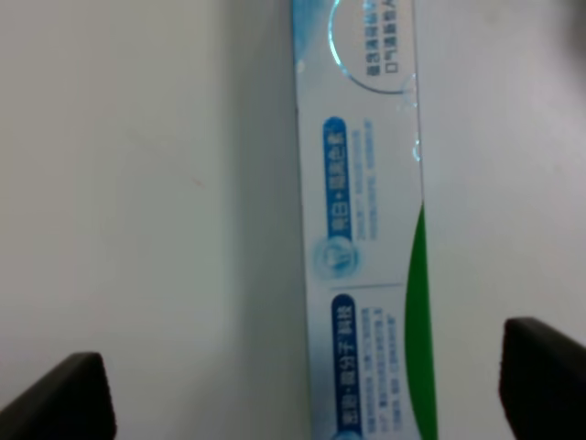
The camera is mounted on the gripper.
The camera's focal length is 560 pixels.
**The surface at (239, 21) and the box at pixel (362, 230): which of them is farther from the lens?**
surface at (239, 21)

**How far from the camera would you say the surface at (551, 88) is (inches)? Number only.**
9.4

**how far apart the surface at (551, 88) and the box at pixel (362, 230)
(in inches) Number only.**
4.7

